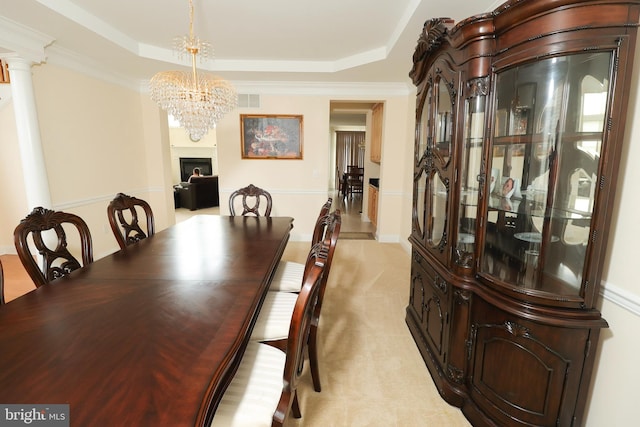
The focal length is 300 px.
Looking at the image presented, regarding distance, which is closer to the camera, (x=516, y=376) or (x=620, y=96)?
(x=620, y=96)

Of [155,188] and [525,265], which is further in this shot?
[155,188]

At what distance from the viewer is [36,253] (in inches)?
127

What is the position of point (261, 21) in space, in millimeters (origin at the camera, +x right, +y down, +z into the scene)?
(-546, -1791, 2777)

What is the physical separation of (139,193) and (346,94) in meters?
3.46

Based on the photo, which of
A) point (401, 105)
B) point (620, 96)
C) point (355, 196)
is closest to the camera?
point (620, 96)

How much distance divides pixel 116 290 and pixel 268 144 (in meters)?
3.58

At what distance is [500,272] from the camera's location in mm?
1482

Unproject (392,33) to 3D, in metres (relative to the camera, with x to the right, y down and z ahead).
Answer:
(0.72, -1.79, 2.96)

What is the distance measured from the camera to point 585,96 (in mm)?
1239

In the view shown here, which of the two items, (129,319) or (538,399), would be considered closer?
(129,319)

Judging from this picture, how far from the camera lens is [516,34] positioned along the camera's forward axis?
1.26m

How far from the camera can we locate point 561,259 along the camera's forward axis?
136cm

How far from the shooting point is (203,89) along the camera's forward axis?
7.81ft

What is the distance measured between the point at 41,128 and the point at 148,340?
127 inches

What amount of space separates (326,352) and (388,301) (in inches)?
39.1

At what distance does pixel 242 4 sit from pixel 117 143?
2721 mm

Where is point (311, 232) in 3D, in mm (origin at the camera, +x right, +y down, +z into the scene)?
(-140, 312, 4895)

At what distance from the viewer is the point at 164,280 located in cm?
149

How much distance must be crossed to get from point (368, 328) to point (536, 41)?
210 centimetres

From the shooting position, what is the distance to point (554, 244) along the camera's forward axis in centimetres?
138

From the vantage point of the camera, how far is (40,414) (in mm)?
710

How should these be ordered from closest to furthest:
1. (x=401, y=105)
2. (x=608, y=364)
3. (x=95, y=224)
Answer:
(x=608, y=364) < (x=95, y=224) < (x=401, y=105)
